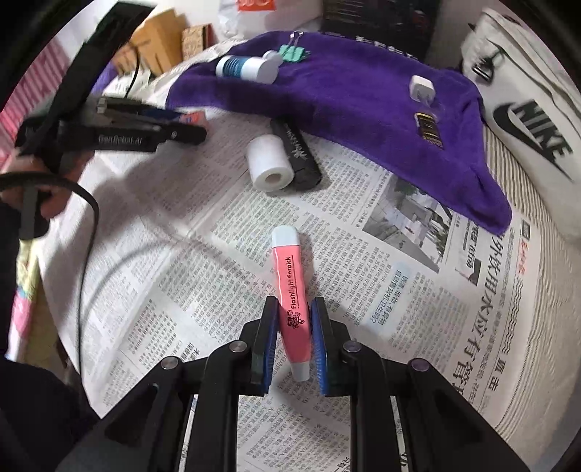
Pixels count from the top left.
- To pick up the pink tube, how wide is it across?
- Approximately 1.4 cm.
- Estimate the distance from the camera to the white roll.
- Somewhere near 13.5 cm.
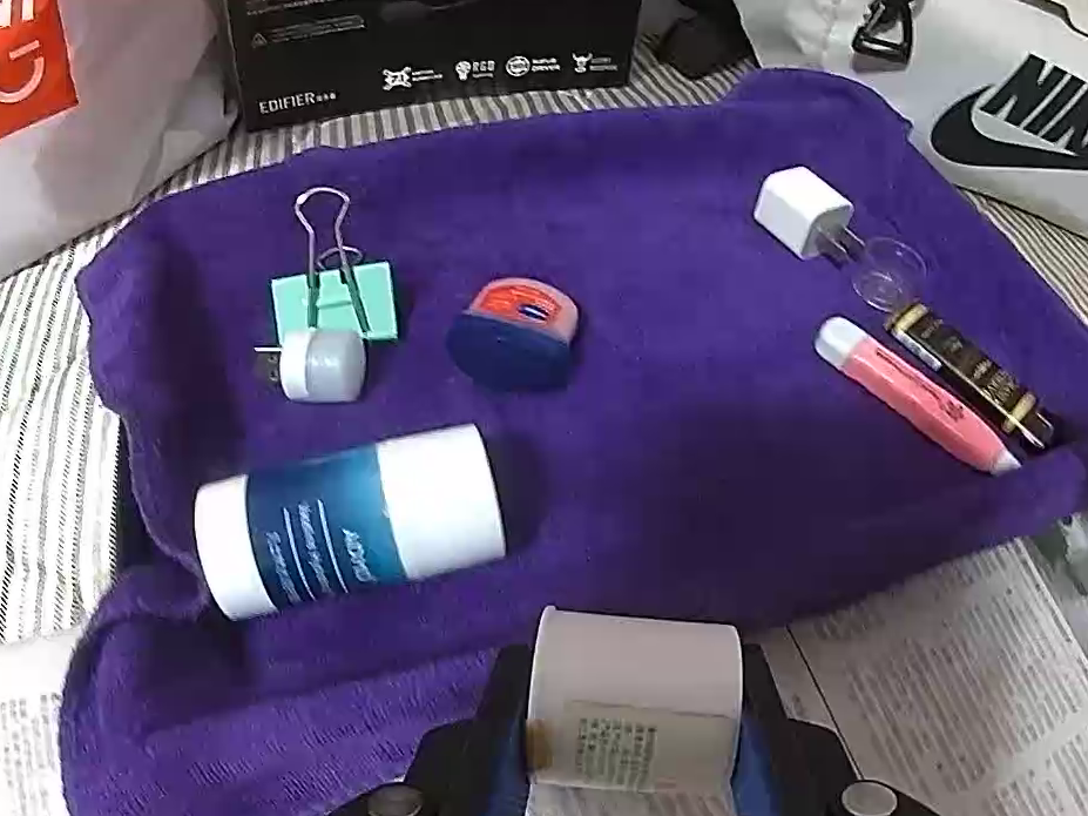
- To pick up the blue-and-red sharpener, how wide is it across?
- Approximately 3.7 cm.
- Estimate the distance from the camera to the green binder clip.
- Somewhere near 21.9 cm.
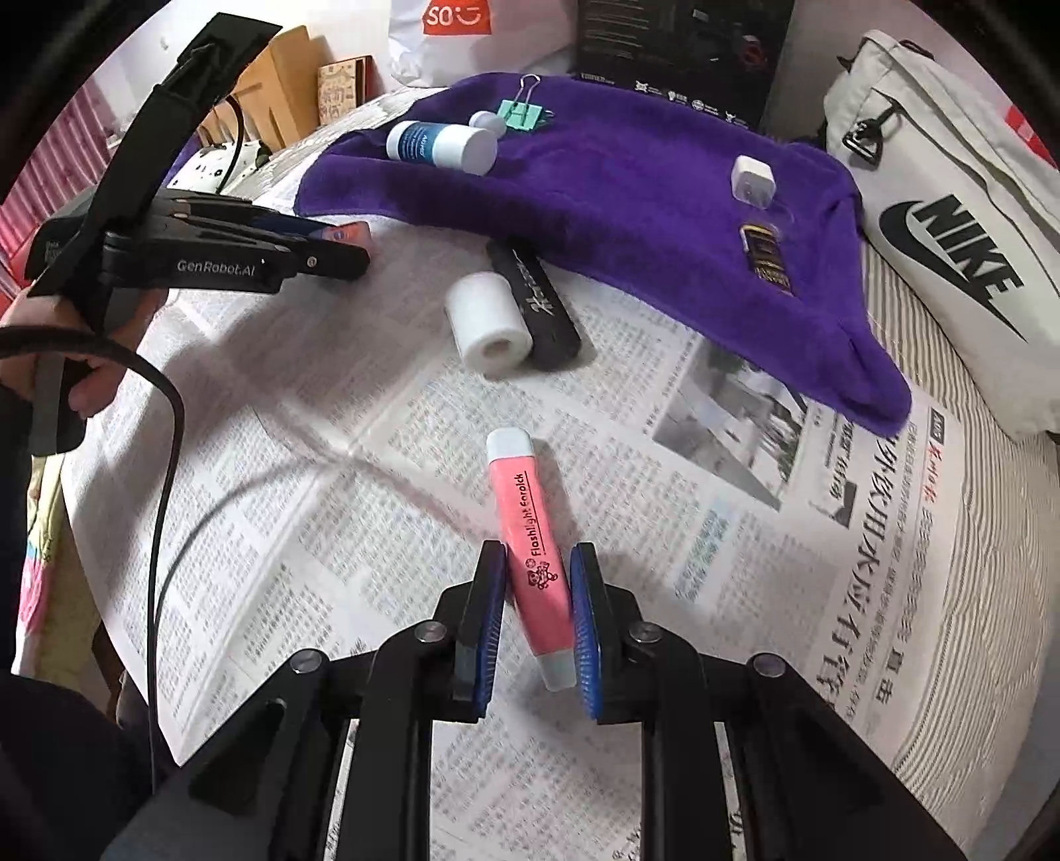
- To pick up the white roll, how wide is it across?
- Approximately 2.8 cm.
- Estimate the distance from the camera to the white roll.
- Somewhere near 14.3 cm.
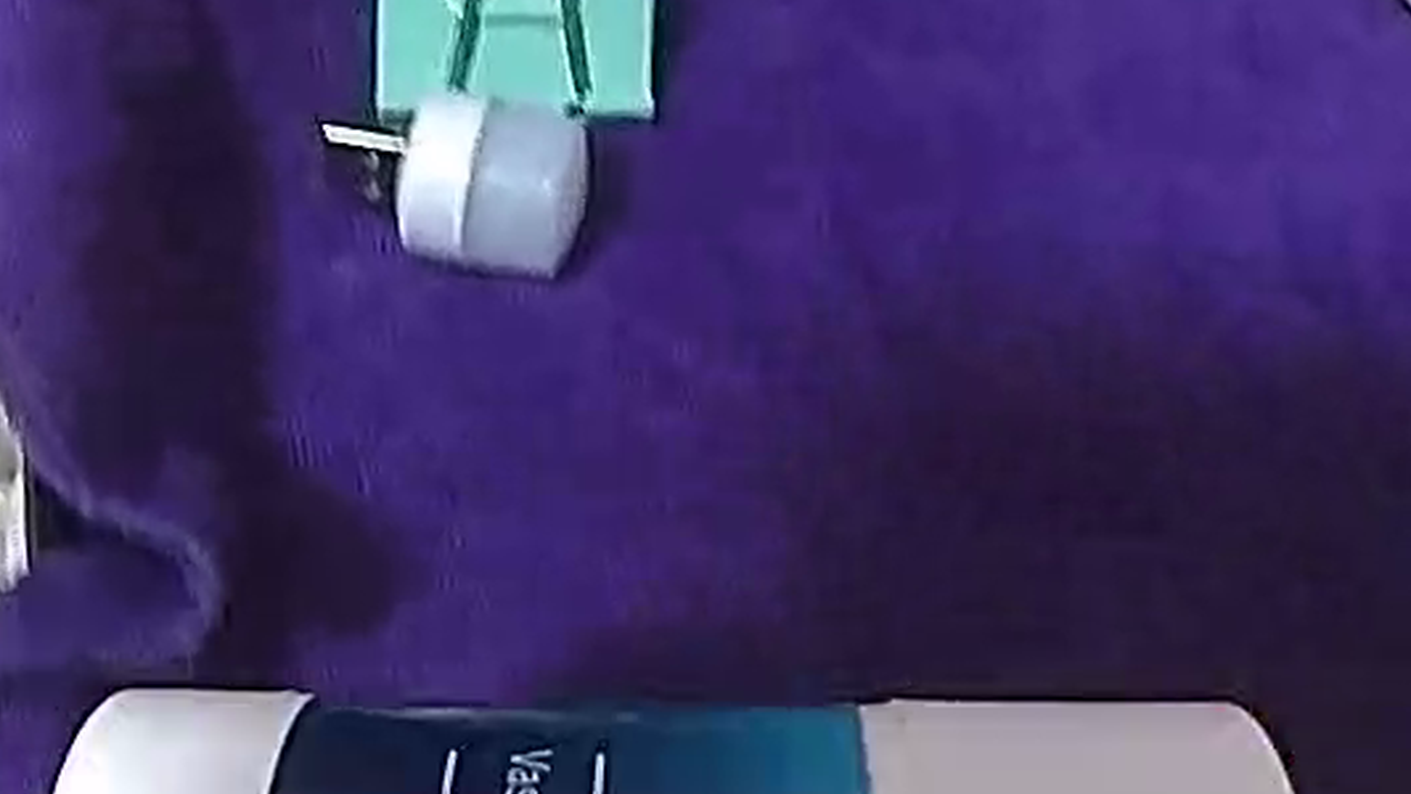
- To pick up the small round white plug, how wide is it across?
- Approximately 2.6 cm.
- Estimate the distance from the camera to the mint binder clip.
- Somewhere near 23.6 cm.
